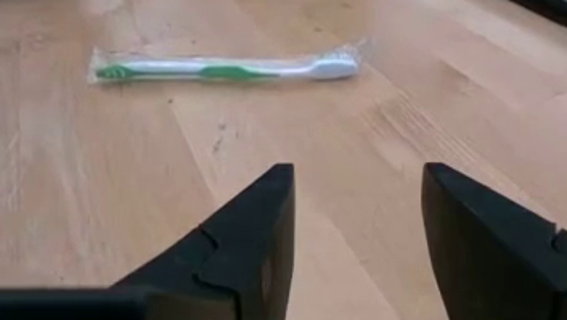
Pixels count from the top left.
[INFO] fingertips → the lone wrapped toothbrush located at (225, 66): 26.9 centimeters.
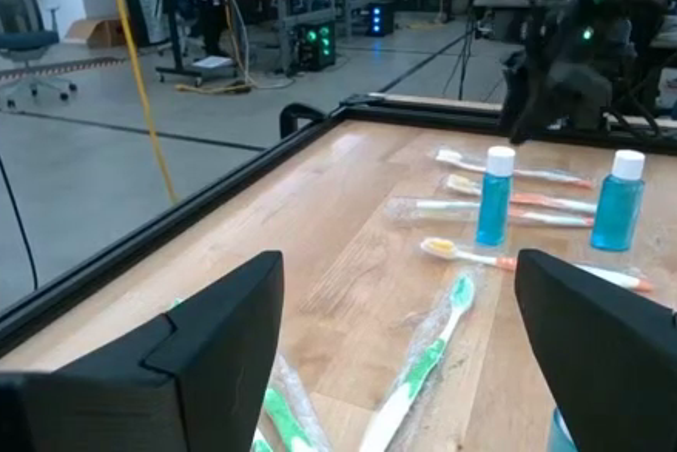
[INFO] fingertips → the green toothbrushes located at (424, 367): 23.9 centimeters.
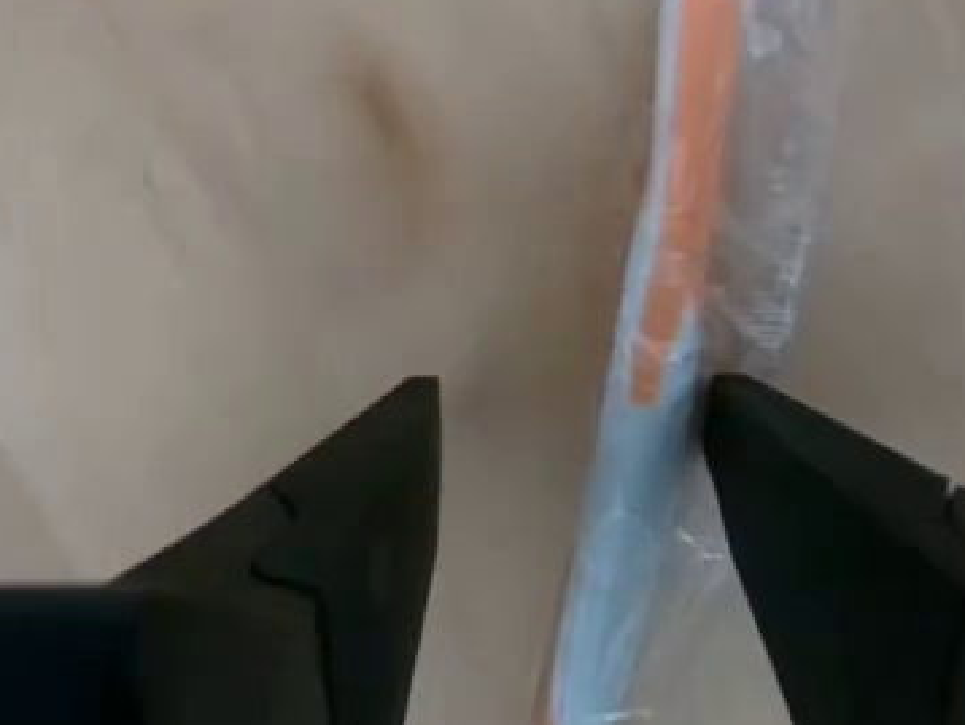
[INFO] fingertips → the brush located at (699, 176): 3.4 centimeters.
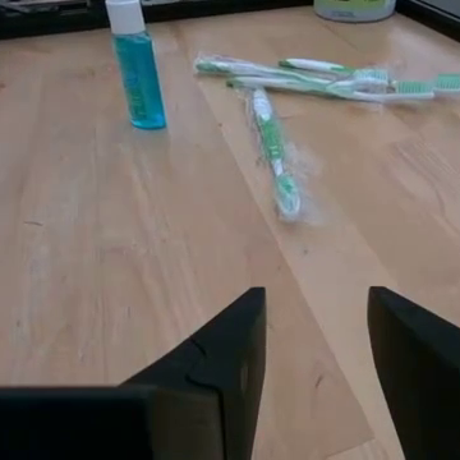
[INFO] fingertips → the small blue white-capped tube: 25.8 centimeters.
